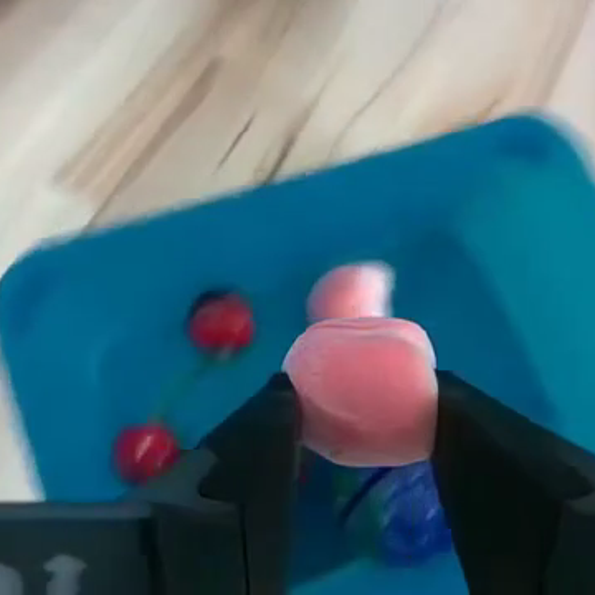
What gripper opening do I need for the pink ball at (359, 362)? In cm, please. Around 2.5cm.
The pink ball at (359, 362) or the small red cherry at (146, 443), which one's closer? The pink ball.
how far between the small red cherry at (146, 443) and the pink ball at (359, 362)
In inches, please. Around 3.9in.
